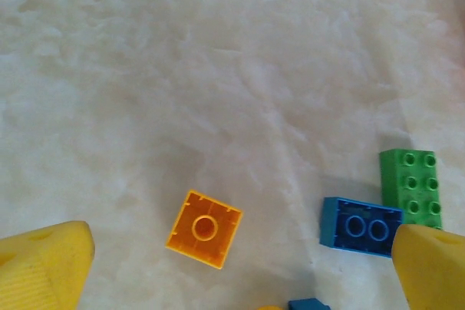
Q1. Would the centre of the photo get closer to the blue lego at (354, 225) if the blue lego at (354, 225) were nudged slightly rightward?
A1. no

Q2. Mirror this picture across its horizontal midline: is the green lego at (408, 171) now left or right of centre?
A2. right

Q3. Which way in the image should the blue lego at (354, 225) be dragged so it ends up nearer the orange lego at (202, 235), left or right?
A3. left

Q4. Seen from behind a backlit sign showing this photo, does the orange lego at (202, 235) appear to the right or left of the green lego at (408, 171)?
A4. right

